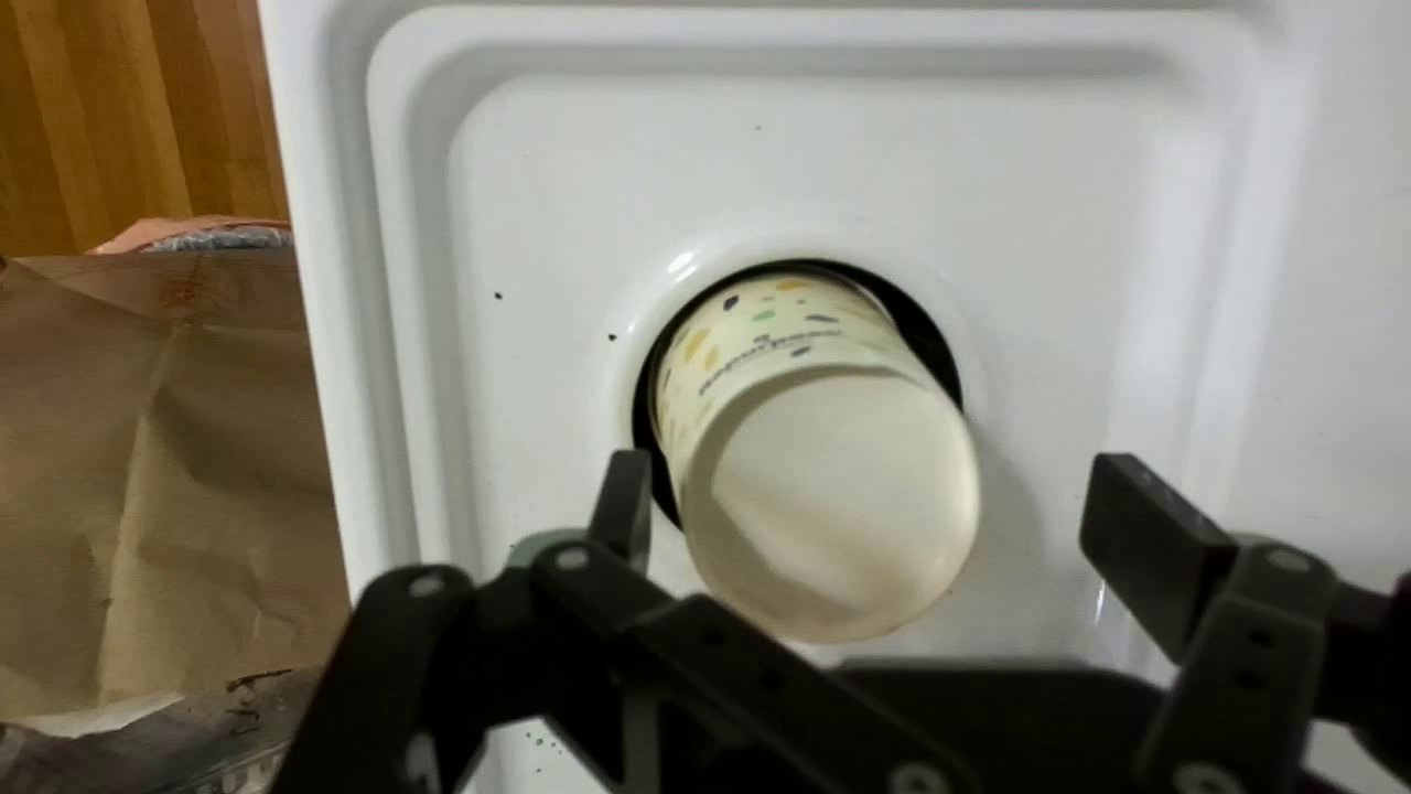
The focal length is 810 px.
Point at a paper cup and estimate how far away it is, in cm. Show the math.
Pixel: (822, 463)
Opposite edges: (673, 497), (963, 415)
Apparent size = √((963 − 673)² + (497 − 415)²) = 301 px
Real size ≈ 5.9 cm
Depth = focal length × real size ÷ apparent size = 810 × 5.9 ÷ 301 = 15.9 cm
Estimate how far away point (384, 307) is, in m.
0.220
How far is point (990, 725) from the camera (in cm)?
8.7
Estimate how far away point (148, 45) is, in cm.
106.1
